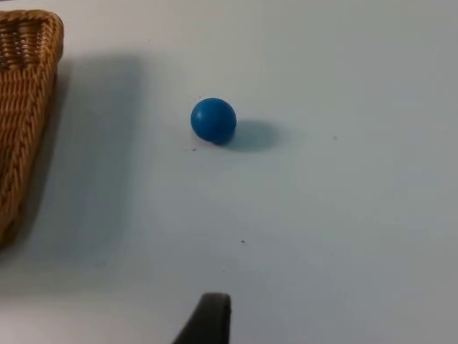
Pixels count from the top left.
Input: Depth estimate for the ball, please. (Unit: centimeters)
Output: 50.0 cm
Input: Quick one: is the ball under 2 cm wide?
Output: no
